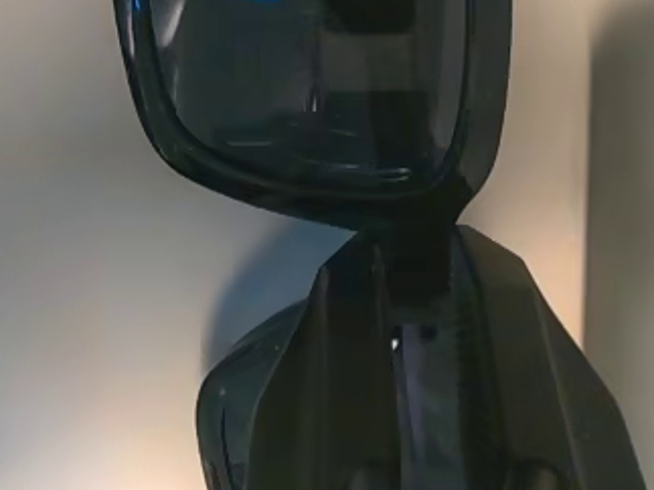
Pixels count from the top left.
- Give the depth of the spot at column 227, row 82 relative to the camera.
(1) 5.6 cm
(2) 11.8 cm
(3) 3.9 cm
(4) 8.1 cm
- 2
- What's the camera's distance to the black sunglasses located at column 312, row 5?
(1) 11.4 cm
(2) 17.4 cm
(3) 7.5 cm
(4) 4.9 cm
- 1
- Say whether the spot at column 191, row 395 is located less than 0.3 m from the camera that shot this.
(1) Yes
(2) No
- 1
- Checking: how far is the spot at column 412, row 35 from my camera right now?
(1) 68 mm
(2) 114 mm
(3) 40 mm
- 2
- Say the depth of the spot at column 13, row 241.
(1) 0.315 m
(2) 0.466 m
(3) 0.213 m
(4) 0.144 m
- 4
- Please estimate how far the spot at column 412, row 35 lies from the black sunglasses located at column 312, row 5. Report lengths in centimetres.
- 1.5 cm
